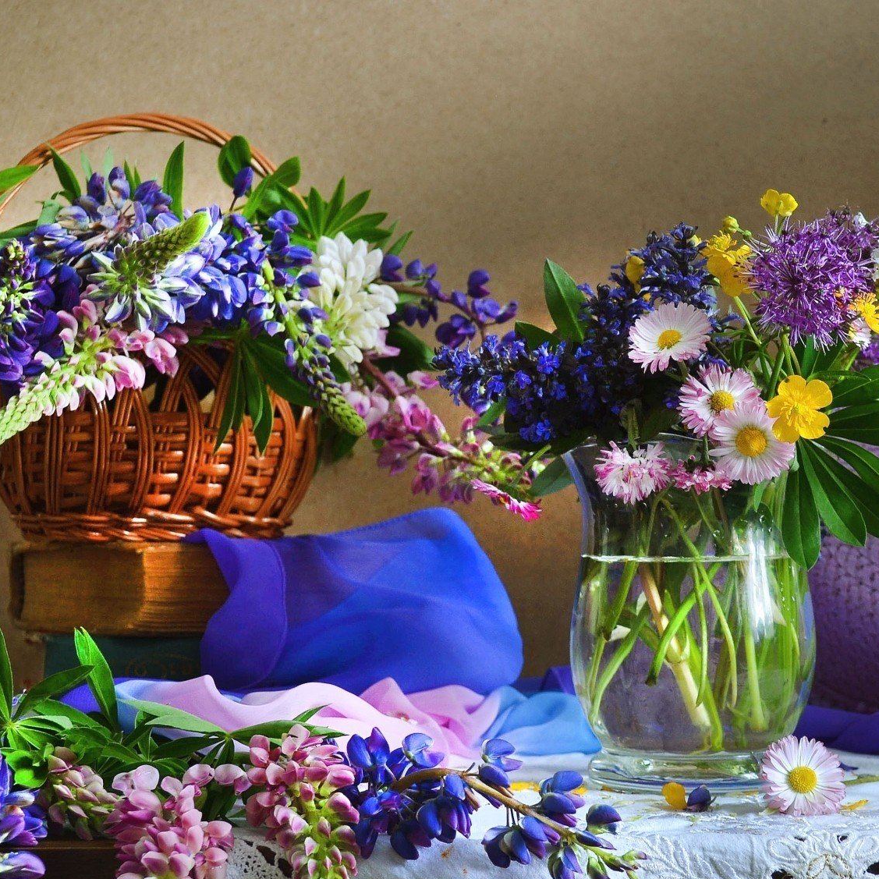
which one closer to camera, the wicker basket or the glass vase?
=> The glass vase.
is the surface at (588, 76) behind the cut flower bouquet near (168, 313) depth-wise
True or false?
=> True.
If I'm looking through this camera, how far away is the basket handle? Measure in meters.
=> 0.998 meters.
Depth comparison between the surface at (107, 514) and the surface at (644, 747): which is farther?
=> The surface at (107, 514).
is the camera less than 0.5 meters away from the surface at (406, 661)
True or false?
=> False.
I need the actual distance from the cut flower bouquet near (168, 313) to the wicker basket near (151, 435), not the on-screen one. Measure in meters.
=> 0.082 meters.
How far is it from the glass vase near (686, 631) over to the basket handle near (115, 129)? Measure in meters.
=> 0.456 meters.
